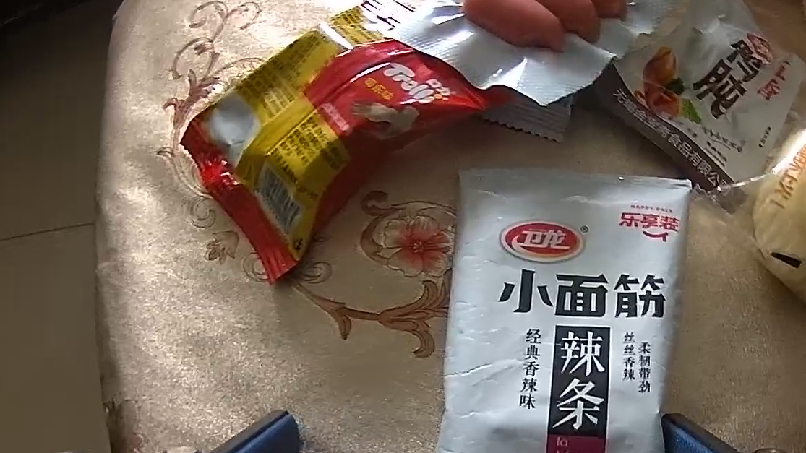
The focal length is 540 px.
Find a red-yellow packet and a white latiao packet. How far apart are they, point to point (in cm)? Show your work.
Red-yellow packet: at (319, 128), depth ≈ 14.7 cm
White latiao packet: at (562, 341), depth ≈ 13.5 cm
Difference across the image ≈ 9.0 cm
Depth difference = 14.7 - 13.5 = 1.2 cm
Straight-line distance = √(difference across the image² + depth difference²) = √(9.0² + 1.2²) = 9.1 cm
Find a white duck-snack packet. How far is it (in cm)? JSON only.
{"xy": [717, 88], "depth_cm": 17.0}
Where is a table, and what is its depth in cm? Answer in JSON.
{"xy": [176, 339], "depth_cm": 15.1}
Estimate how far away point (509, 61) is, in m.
0.156
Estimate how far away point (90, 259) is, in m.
0.453
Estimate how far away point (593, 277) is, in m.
0.141
